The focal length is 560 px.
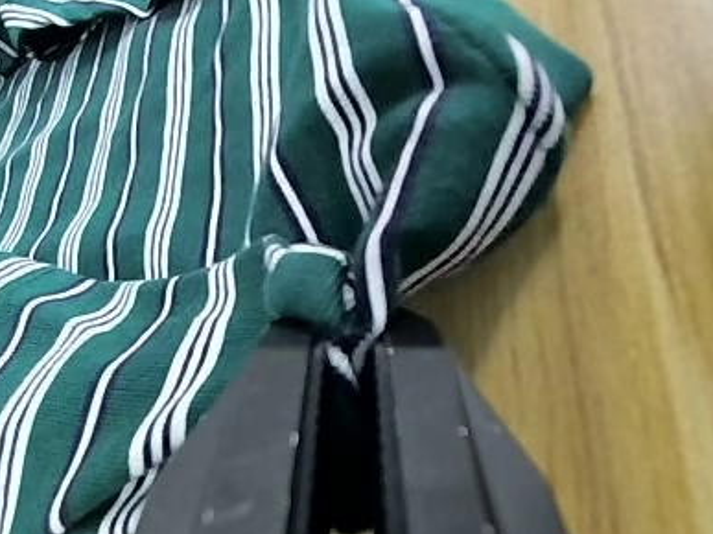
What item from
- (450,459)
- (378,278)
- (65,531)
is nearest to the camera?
(450,459)

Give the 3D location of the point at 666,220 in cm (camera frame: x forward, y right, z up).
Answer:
(10.6, 5.8, 0.9)

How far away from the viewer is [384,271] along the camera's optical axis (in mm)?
88

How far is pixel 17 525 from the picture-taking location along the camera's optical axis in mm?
120

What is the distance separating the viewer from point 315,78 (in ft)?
0.392

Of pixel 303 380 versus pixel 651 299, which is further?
pixel 651 299

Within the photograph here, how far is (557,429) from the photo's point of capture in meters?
0.100

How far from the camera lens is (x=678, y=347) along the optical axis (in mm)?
97

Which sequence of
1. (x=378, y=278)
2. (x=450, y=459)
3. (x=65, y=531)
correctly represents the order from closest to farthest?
(x=450, y=459)
(x=378, y=278)
(x=65, y=531)

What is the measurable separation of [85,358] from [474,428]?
100mm

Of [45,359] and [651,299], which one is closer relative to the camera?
[651,299]

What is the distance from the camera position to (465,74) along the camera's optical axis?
0.102 meters

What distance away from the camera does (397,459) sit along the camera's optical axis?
0.063m

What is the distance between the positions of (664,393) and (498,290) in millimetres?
34

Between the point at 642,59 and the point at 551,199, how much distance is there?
0.037 m

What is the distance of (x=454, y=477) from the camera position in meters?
0.061

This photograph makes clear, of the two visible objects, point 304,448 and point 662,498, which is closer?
point 304,448

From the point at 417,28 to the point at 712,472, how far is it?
0.092 m

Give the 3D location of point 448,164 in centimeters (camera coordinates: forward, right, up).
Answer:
(9.6, 1.6, 1.8)

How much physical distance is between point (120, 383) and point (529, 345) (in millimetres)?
87

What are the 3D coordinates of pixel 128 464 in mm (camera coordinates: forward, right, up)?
(114, -47, -40)

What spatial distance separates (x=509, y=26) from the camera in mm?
128

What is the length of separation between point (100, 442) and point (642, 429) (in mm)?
105
